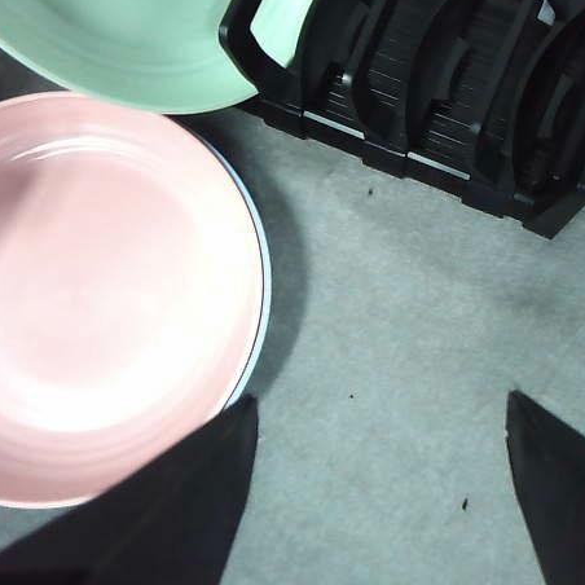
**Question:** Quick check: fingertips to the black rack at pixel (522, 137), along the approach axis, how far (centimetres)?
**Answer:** 18.8cm

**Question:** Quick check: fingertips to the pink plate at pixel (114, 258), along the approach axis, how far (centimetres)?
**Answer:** 18.7cm

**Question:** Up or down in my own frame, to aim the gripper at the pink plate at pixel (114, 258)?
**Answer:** down

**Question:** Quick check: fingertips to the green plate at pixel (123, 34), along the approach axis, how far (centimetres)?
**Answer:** 19.4cm

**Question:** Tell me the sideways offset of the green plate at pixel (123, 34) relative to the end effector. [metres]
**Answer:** 0.121m left

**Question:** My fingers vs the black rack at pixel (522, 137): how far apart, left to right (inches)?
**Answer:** 2.7in right

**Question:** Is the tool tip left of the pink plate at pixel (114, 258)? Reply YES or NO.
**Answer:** NO

